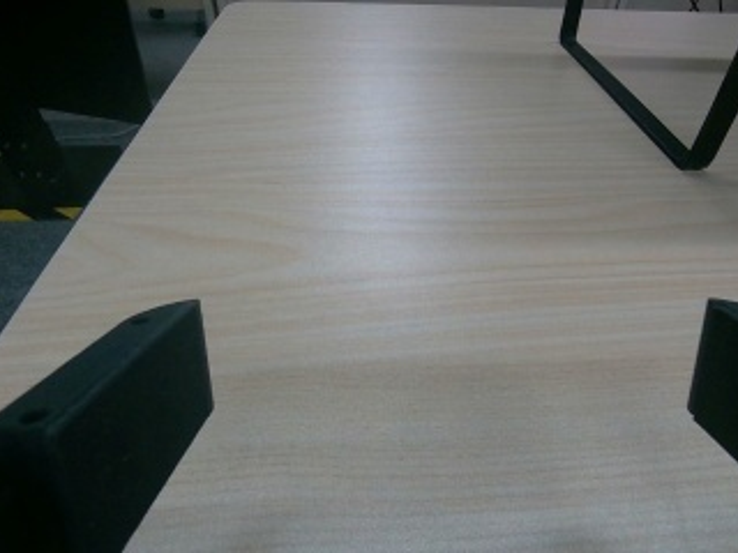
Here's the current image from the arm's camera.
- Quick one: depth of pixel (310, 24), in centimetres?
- about 43.7 cm
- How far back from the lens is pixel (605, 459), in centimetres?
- about 13.9 cm
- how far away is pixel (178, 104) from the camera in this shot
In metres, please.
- about 0.310 m
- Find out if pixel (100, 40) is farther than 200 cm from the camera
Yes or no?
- no
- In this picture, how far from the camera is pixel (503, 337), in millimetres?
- about 174 mm
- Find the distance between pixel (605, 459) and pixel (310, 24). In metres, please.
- about 0.420 m
